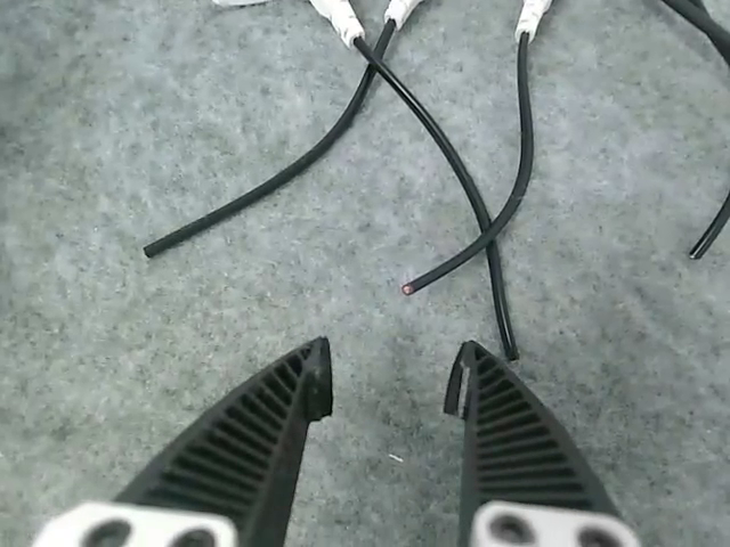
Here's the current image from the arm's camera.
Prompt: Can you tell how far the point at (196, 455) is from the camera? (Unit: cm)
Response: 8.9

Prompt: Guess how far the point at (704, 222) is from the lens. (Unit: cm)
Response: 18.5

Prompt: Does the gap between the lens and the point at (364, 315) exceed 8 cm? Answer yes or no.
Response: Yes.

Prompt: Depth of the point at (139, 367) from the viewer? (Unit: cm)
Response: 15.7

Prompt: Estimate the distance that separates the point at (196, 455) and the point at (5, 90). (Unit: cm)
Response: 16.8

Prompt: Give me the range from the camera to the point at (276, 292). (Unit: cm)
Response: 16.7

